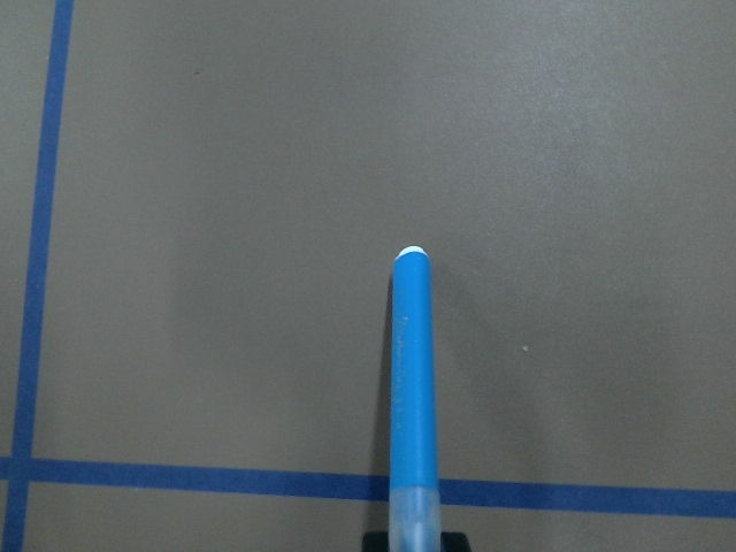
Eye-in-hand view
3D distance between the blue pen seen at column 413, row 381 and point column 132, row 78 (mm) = 202
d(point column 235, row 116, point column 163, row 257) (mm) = 73
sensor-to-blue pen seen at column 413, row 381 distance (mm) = 173
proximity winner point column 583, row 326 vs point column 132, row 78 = point column 583, row 326
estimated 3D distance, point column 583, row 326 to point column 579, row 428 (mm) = 41
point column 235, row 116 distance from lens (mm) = 249
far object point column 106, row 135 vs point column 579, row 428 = point column 106, row 135
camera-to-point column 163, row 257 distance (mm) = 243
